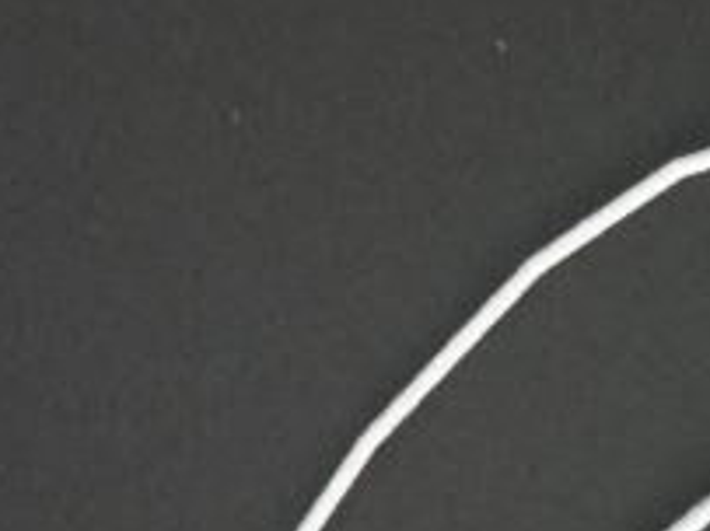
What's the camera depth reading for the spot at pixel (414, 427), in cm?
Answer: 28.2 cm
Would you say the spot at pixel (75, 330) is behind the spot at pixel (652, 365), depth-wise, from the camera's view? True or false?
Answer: true
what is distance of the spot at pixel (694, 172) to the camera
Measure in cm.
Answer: 26.9 cm
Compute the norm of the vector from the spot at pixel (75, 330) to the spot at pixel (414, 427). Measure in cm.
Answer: 11.5 cm
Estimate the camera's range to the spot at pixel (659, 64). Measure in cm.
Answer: 28.1 cm
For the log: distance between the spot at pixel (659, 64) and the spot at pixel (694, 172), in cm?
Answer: 3.2 cm
